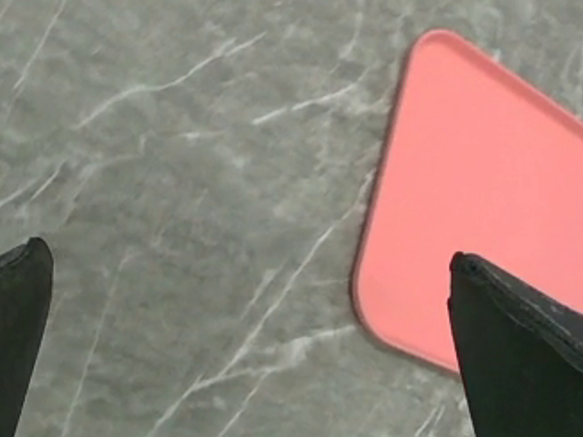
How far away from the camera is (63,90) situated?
0.346 metres

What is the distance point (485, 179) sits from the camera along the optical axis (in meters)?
0.494

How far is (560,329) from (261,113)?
1.051ft

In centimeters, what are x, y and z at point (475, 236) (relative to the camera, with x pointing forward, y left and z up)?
(48.1, -12.5, -1.2)

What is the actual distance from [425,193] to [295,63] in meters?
0.122

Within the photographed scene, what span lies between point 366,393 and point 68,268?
190 millimetres

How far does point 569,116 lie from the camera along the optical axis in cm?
54.2

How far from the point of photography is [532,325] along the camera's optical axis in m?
0.102

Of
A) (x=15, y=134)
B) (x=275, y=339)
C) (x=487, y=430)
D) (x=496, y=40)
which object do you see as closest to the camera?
(x=487, y=430)

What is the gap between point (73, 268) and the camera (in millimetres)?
337

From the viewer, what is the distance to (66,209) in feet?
1.113

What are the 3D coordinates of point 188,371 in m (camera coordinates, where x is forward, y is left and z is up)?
(0.361, 0.053, -0.078)

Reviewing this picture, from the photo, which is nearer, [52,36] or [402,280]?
[52,36]

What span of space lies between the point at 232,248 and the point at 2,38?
159 mm

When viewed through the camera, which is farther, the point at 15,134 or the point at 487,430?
the point at 15,134

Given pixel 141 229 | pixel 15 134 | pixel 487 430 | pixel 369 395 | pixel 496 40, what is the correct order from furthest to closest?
pixel 496 40 > pixel 369 395 > pixel 141 229 > pixel 15 134 > pixel 487 430

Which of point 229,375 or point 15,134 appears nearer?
point 15,134

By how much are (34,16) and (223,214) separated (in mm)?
142

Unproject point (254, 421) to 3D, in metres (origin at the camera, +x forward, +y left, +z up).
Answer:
(0.378, 0.020, -0.108)

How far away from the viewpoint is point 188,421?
35.8 cm

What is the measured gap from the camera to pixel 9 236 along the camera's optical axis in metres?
0.324

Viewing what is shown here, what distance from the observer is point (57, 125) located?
342 mm

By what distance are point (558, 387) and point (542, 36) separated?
0.521m
